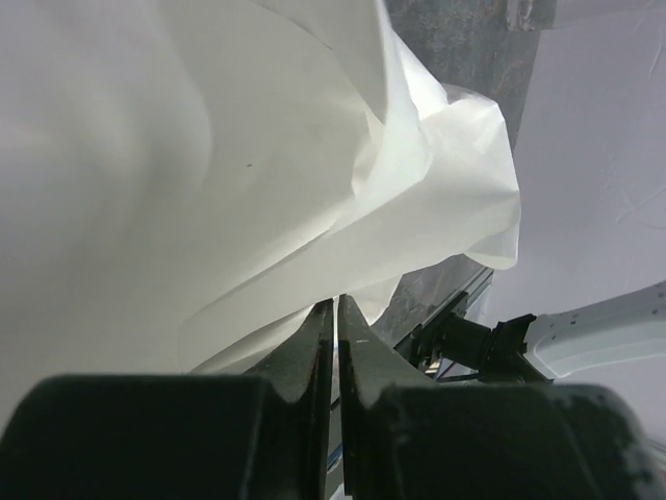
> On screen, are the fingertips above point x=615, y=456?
yes
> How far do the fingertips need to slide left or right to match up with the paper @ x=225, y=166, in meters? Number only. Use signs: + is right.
-0.053
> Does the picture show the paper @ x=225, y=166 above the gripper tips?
yes
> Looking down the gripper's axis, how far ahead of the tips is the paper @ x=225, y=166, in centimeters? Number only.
7.6
